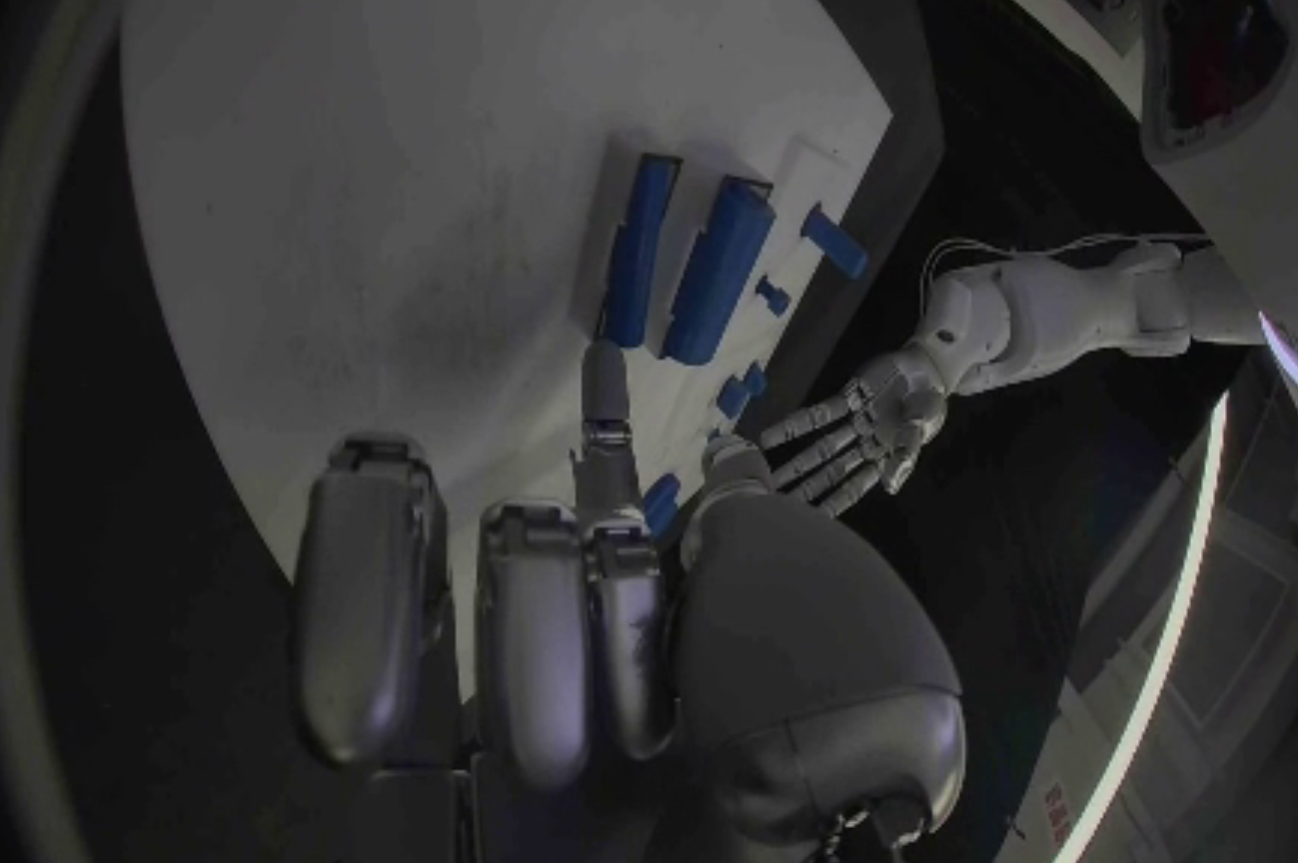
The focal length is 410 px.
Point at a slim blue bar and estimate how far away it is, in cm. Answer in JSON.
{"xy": [717, 268], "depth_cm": 14.9}
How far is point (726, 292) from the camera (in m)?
0.157
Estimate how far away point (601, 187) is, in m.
0.118
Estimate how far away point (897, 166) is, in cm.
36.5
